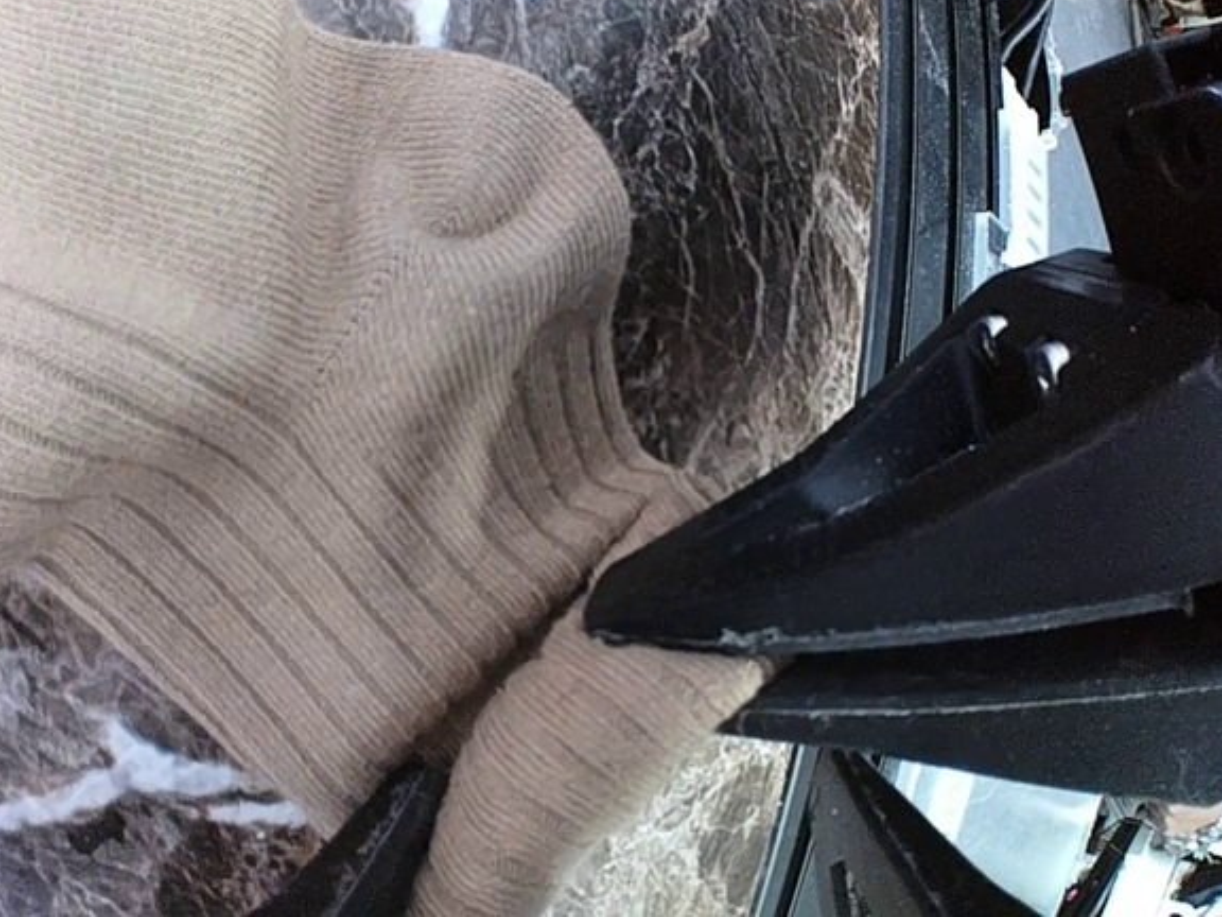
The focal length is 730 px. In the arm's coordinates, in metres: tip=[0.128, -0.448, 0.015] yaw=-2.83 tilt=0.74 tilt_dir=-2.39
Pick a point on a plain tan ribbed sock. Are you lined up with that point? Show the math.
Plain tan ribbed sock: at (287, 274)
Spot straight below the gripper: (547, 739)
Gap right in the picture ~ -0.036 m
Gap up in the picture ~ 0.071 m
Picture right, in the arm's axes = (cos(yaw), sin(yaw)) = (cos(-2.83), sin(-2.83)) = (-0.952, -0.307)
Picture up, in the arm's axes = (-sin(yaw), cos(yaw)) = (0.307, -0.952)
Move = gap right * picture right + gap up * picture up = -0.036 * (-0.952, -0.307) + 0.071 * (0.307, -0.952) = (0.056, -0.057) m
Goal = tip + move = (0.128, -0.448) + (0.056, -0.057) = (0.184, -0.505) m
Distance to move = sqrt(0.056**2 + (-0.057)**2) = 0.080 m
Lined up (within 0.02 m)? 0.080 >= 0.02, so no
